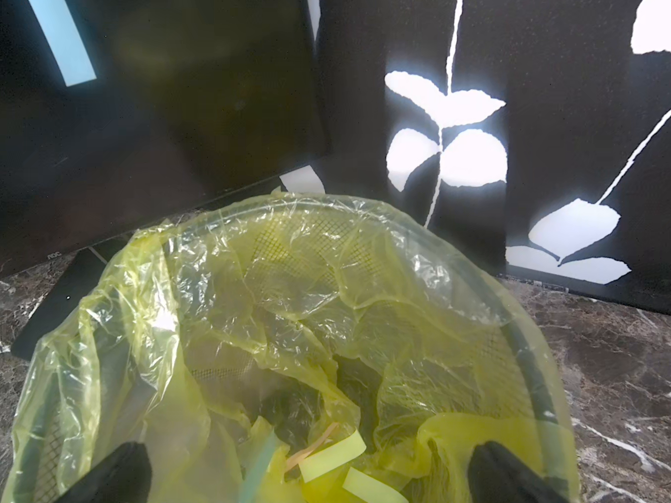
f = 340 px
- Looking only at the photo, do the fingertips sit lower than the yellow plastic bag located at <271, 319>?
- yes
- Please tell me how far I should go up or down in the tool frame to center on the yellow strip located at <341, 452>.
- down by 212 mm
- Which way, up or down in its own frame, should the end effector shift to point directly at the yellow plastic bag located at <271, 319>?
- down
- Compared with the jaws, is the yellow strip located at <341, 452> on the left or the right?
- right
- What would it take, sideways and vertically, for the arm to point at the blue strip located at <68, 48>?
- left by 158 mm, up by 110 mm
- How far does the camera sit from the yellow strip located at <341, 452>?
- 330 mm
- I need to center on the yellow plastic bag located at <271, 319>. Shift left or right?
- left
